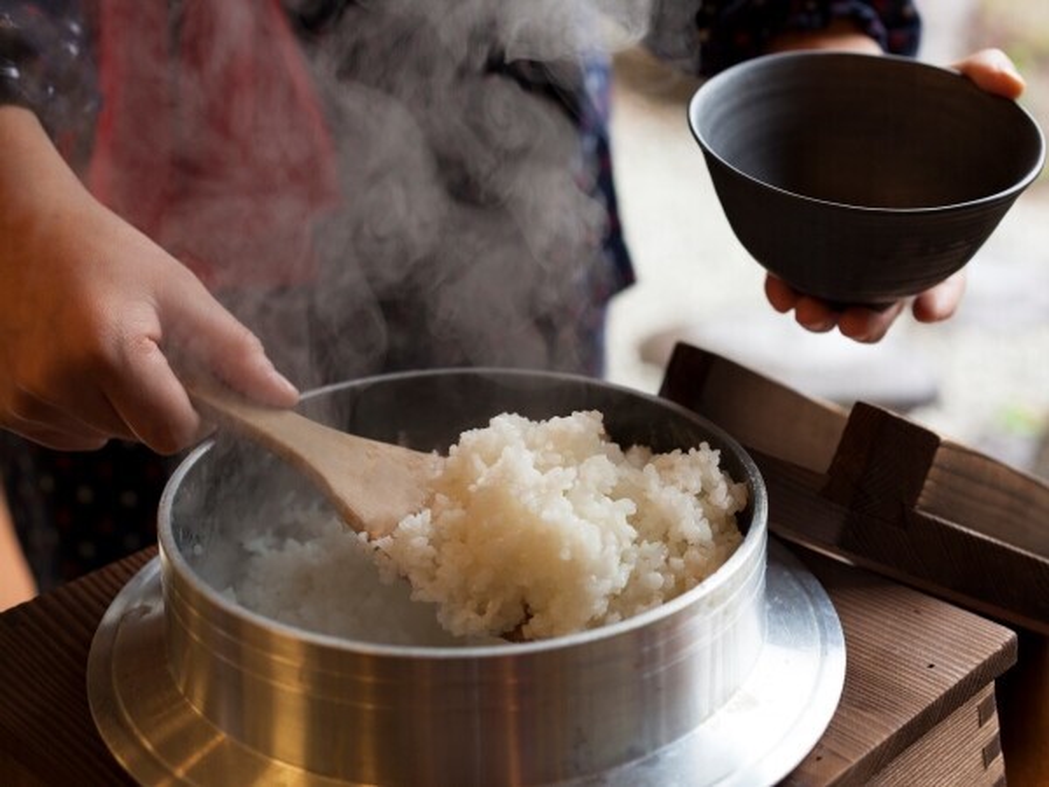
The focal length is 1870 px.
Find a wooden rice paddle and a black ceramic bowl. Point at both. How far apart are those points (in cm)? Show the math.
Wooden rice paddle: pixel (331, 459), depth ≈ 65.6 cm
Black ceramic bowl: pixel (861, 168), depth ≈ 73.8 cm
Difference across the image ≈ 23.0 cm
Depth difference = 73.8 - 65.6 = 8.2 cm
Distance = sqrt(difference across the image^2 + depth difference^2) = sqrt(23.0^2 + 8.2^2) = 24.4 cm
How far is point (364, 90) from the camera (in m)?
0.809
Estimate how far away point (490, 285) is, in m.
0.852
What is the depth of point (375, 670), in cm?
56.0
